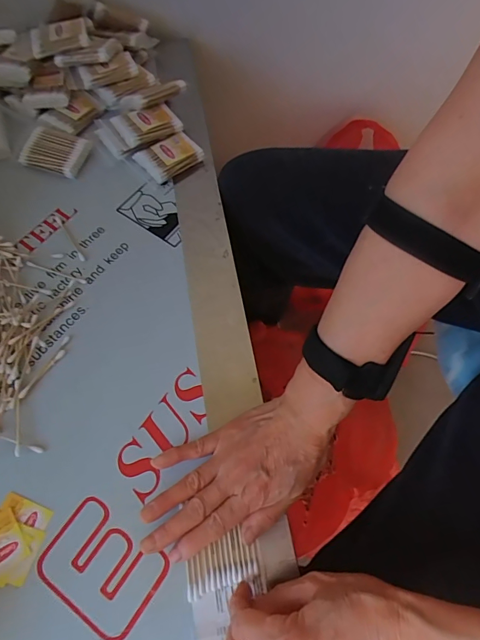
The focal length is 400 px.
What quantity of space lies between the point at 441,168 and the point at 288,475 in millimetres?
244

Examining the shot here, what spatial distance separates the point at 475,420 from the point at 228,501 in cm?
23.1

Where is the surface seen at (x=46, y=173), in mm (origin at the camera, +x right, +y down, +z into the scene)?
(-240, -181, 499)

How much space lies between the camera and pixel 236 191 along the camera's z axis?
50.0cm

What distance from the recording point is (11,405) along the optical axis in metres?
0.372

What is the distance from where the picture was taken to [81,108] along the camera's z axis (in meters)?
0.539

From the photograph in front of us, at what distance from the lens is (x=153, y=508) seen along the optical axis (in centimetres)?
32.6

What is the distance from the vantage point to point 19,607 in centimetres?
31.1

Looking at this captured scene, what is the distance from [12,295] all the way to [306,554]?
1.526ft

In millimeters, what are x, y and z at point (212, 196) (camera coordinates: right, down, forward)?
(-34, -151, 496)

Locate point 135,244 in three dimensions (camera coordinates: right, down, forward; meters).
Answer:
(-0.120, -0.087, 0.464)

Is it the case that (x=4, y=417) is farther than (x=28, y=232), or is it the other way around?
(x=28, y=232)

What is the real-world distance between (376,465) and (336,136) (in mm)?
657

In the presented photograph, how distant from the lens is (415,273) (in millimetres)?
254

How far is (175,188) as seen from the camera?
1.648ft

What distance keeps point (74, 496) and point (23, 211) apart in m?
0.317

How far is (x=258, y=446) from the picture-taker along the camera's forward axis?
0.342 m

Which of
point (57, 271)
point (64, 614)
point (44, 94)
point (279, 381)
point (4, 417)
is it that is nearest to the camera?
point (64, 614)

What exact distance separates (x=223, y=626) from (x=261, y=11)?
0.766 meters

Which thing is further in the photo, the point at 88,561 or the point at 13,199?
the point at 13,199

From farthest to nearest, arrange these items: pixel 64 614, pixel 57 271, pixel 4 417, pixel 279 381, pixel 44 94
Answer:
1. pixel 279 381
2. pixel 44 94
3. pixel 57 271
4. pixel 4 417
5. pixel 64 614

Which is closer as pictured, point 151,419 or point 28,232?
point 151,419

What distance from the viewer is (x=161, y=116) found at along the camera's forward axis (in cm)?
51.4
